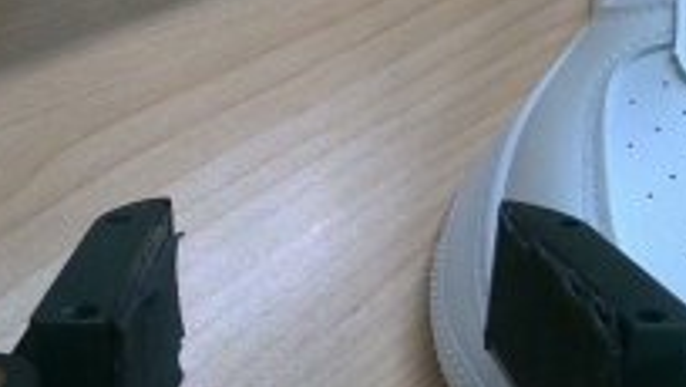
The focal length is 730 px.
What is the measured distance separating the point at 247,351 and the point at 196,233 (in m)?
0.032

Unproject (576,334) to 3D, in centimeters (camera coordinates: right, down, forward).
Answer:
(2.7, 1.7, 8.6)

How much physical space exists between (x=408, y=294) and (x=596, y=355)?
10.8 cm

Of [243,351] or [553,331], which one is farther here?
[243,351]

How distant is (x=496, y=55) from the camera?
10.03 inches

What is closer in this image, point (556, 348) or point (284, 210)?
point (556, 348)

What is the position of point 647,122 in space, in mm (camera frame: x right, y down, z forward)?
(70, -16, 177)

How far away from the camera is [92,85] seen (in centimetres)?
19.2

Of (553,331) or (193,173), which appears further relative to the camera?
(193,173)

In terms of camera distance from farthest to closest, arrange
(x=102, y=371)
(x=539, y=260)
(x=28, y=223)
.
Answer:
1. (x=28, y=223)
2. (x=539, y=260)
3. (x=102, y=371)

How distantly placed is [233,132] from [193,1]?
49 mm

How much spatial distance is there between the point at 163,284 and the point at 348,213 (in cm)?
10.6

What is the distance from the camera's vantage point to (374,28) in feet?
0.795

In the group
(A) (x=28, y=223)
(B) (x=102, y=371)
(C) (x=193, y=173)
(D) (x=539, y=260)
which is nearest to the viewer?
(B) (x=102, y=371)

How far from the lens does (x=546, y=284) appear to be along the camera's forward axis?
3.69 inches

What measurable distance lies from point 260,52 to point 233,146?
3.7 centimetres

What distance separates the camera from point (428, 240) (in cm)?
20.1

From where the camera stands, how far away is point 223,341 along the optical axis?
0.164 metres

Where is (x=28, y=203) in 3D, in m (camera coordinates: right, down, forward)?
(-0.074, 0.002, 0.167)

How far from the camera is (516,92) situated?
24.8cm

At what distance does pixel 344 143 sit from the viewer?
0.691ft

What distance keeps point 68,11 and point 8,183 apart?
0.060m

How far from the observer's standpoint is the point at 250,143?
199 mm
